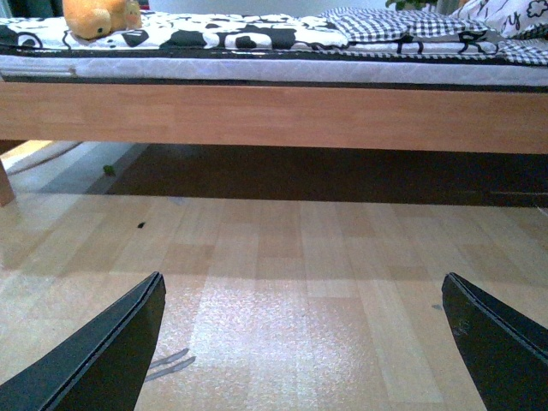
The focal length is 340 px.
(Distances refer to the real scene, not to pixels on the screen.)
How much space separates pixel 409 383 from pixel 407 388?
0.042ft

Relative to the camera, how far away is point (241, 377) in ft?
2.145

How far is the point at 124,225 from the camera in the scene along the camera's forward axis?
1.081 metres

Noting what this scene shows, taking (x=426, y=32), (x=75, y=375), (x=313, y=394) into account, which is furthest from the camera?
(x=426, y=32)

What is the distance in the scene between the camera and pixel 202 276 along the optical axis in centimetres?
90.7

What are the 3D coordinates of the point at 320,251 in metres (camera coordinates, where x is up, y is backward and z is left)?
(-0.122, -0.996, -0.136)

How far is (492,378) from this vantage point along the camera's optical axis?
0.082 metres

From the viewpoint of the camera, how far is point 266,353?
2.308 ft

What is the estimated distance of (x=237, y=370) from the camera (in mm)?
668

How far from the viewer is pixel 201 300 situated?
83.2cm

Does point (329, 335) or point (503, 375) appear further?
point (329, 335)

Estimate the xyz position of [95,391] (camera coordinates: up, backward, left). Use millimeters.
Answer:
(-38, -69, 37)

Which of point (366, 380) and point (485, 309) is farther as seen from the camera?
point (366, 380)

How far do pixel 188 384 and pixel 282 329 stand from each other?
0.226 m

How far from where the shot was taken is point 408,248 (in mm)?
1005

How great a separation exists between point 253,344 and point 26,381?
0.709 metres

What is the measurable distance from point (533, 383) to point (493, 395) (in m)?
0.014
